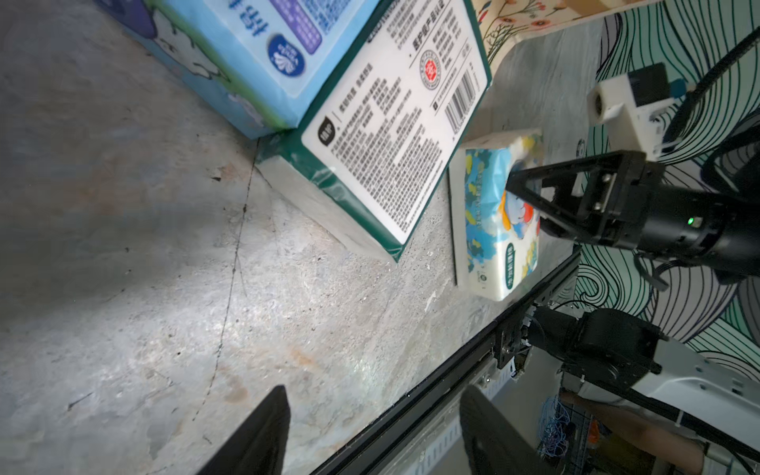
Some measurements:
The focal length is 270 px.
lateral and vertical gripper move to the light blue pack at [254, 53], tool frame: Left 40 mm, up 101 mm.
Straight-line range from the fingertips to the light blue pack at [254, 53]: 117 mm.
